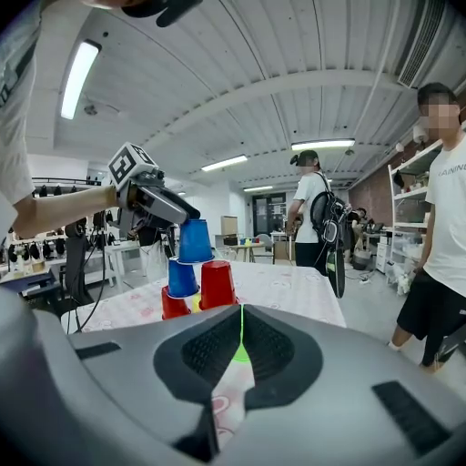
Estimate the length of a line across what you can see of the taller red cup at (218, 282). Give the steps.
Actual size ≈ 5.4 cm
Opposite edges: (201, 286), (232, 280)
Size in the image = √((232 − 201)² + (286 − 280)²) = 32 px
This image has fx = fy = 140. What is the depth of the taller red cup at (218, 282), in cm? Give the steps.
Depth = focal length × actual size / size in the image = 140 × 5.4 / 32 = 23.6 cm
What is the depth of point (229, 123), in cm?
209.8
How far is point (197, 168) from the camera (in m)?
4.016
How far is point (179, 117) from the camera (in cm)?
176.9
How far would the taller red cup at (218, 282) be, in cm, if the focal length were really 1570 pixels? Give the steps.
Depth = focal length × actual size / size in the image = 1570 × 5.4 / 32 = 264.9 cm
